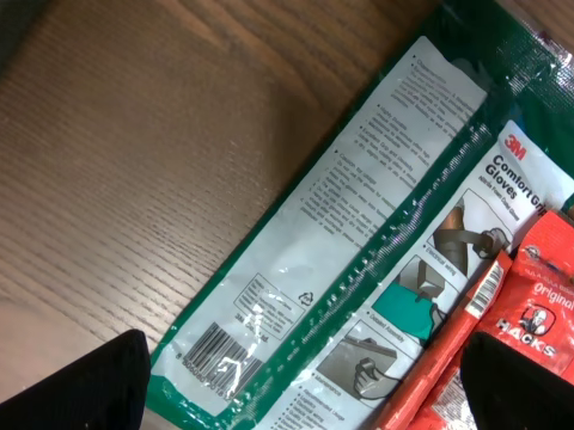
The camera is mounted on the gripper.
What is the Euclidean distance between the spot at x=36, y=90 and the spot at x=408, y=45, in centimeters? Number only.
20.4
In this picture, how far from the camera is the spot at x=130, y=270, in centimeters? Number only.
22.6
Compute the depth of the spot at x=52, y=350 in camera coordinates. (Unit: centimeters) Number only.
23.0
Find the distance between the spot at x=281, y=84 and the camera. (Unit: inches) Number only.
8.6
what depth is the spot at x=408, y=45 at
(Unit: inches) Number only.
8.3
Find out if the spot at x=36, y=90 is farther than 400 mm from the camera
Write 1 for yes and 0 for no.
0
